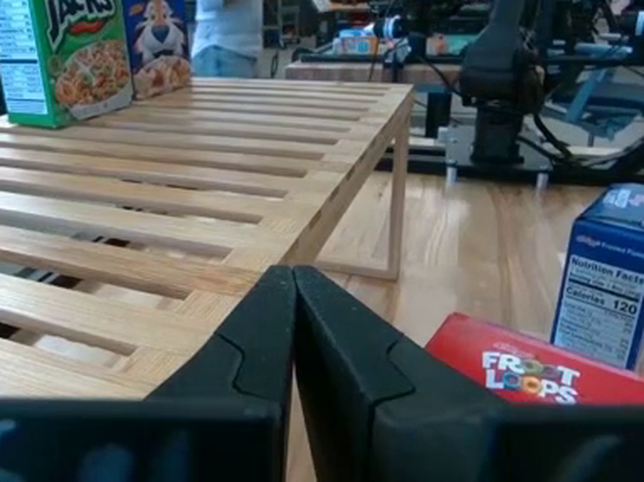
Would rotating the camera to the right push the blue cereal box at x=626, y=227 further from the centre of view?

no

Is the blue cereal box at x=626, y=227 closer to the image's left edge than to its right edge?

no

